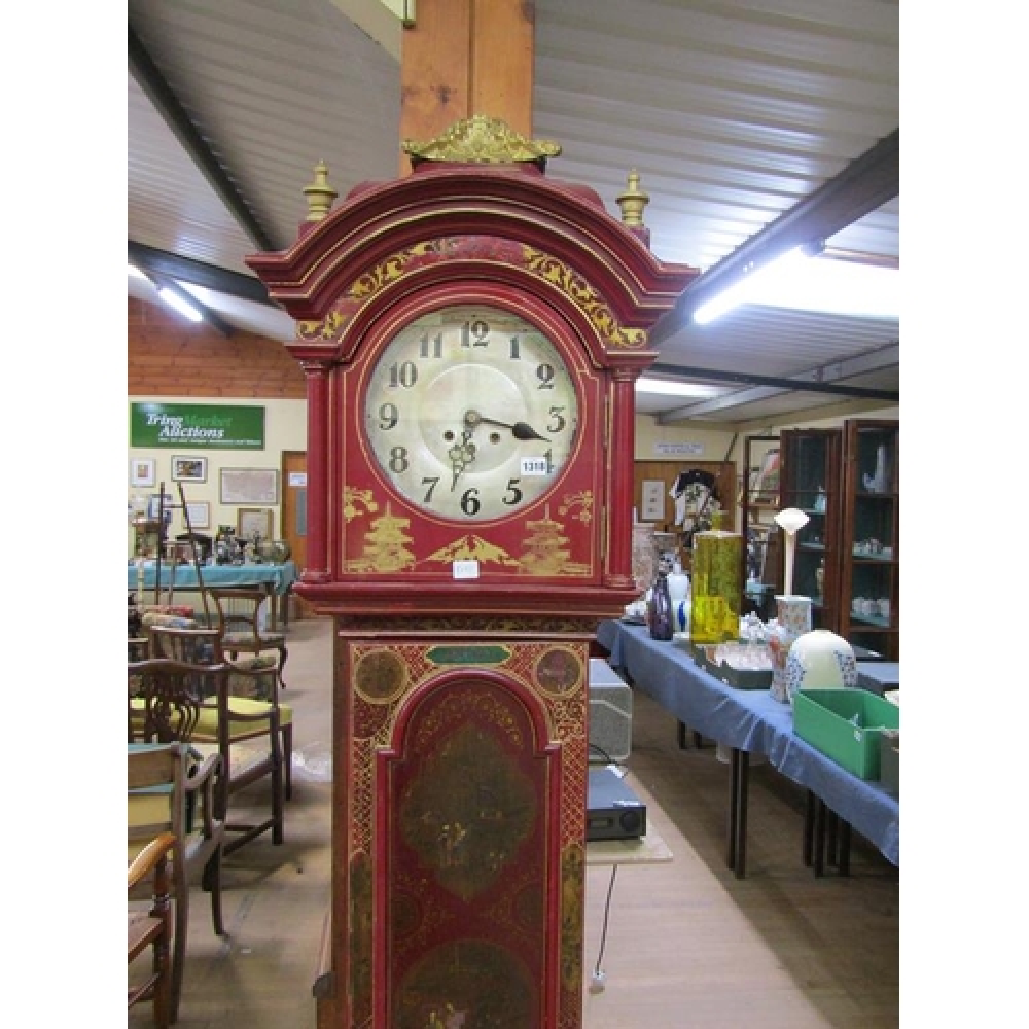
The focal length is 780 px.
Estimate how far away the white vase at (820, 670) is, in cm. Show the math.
Endpoints: (846, 640), (790, 703)
Real size ≈ 26.3 cm
Apparent size = √((846 - 790)² + (703 - 640)²) = 84 px
Distance from the camera = focal length · real size / apparent size = 780 · 26.3 / 84 = 244.2 cm
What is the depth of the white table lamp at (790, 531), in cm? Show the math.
Endpoints: (781, 509), (792, 595)
Real size ≈ 33.0 cm
Apparent size = √((792 - 781)² + (595 - 509)²) = 87 px
Distance from the camera = focal length · real size / apparent size = 780 · 33.0 / 87 = 295.9 cm
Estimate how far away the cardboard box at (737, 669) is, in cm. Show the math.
Endpoints: (695, 663), (771, 663)
Real size ≈ 27.4 cm
Apparent size = 771 - 695 = 76 px
Distance from the camera = focal length · real size / apparent size = 780 · 27.4 / 76 = 281.2 cm
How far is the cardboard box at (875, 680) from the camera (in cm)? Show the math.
Endpoints: (857, 678), (899, 678)
Real size ≈ 14.9 cm
Apparent size = 899 - 857 = 42 px
Distance from the camera = focal length · real size / apparent size = 780 · 14.9 / 42 = 276.7 cm
